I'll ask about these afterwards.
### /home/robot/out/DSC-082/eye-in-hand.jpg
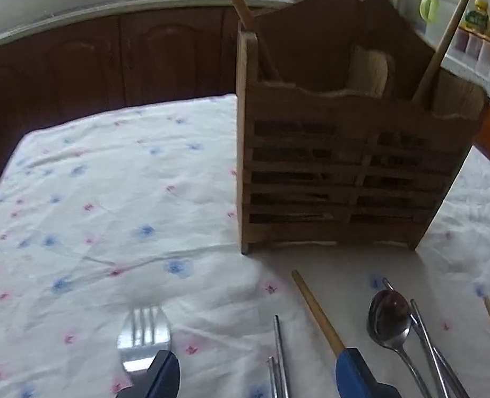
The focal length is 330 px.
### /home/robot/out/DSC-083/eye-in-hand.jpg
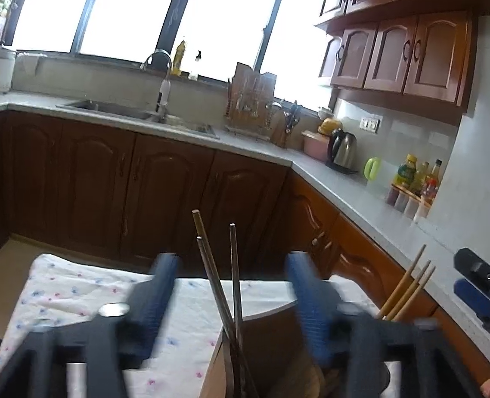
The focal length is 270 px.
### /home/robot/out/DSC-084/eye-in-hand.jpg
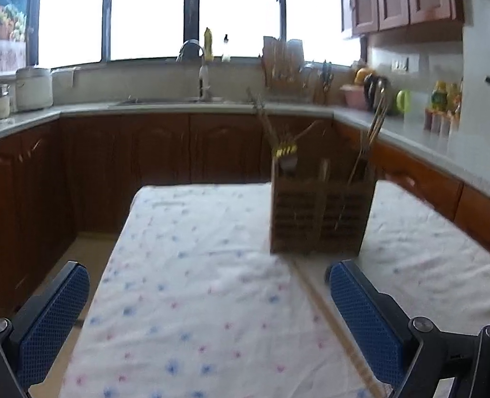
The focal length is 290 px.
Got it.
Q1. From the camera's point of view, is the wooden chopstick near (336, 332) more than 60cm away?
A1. No

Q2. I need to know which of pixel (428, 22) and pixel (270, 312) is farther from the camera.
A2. pixel (428, 22)

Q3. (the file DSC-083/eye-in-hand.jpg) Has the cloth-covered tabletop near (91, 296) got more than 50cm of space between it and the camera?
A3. No

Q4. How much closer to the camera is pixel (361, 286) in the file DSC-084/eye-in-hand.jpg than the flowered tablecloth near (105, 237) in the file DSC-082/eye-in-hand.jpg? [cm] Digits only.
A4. 17.0

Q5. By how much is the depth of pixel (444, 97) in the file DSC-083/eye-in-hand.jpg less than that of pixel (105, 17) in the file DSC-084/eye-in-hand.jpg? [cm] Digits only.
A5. 100.0

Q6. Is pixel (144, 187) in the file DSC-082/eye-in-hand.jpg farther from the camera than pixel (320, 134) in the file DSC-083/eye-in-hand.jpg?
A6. No

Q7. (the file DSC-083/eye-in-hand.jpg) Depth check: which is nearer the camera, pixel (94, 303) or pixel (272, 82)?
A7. pixel (94, 303)

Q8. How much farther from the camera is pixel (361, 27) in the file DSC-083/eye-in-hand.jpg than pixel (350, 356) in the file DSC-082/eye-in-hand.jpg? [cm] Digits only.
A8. 114.0

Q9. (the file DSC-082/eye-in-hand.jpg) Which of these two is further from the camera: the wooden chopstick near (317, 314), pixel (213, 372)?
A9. wooden chopstick near (317, 314)

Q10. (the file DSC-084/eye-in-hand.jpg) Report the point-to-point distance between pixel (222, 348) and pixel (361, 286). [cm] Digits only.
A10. 22.0

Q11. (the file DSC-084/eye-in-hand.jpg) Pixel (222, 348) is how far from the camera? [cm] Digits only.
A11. 27.0

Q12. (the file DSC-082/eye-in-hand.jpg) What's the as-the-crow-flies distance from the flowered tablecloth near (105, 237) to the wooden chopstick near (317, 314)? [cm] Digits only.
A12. 18.2

